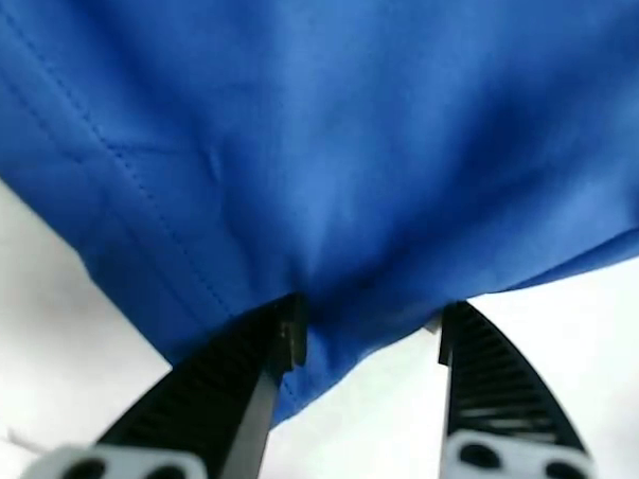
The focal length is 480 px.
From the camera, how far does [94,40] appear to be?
0.330ft

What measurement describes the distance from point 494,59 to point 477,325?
0.062 m

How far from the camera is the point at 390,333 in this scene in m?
0.123

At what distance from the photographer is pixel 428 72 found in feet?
0.360

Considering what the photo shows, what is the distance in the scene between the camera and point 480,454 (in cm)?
7.8

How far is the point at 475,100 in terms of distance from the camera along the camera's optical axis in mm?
113

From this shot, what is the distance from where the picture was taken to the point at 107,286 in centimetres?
11.8

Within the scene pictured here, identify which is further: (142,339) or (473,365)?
(142,339)

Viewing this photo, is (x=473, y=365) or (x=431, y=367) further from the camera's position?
(x=431, y=367)

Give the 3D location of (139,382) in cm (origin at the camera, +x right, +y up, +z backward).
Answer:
(-4.9, -3.9, -13.2)

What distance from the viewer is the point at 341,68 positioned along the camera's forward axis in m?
0.107

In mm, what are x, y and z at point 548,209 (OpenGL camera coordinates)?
(54, 7, -113)

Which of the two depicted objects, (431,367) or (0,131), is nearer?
(0,131)

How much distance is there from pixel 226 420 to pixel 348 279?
0.050 m

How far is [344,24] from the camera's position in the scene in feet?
0.338

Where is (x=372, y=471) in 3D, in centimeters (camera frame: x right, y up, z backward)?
(1.6, -7.2, -14.9)

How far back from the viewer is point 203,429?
0.278 feet

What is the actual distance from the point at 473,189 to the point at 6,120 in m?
0.105

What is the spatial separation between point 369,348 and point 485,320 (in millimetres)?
30

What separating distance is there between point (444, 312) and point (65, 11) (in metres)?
0.107
